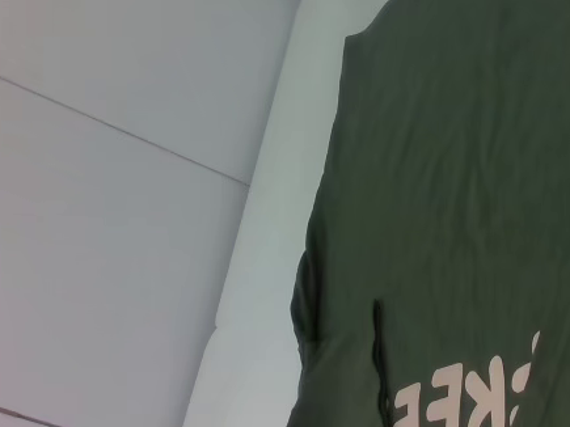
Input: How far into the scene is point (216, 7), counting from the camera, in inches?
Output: Around 48.0 inches
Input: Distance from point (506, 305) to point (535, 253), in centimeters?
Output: Around 3.4 centimeters
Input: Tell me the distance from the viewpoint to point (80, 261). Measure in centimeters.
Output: Around 100.9 centimeters
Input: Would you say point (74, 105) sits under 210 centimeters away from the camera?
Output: Yes
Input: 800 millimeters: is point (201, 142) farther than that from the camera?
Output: Yes
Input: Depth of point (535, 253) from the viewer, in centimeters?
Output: Around 43.0 centimeters
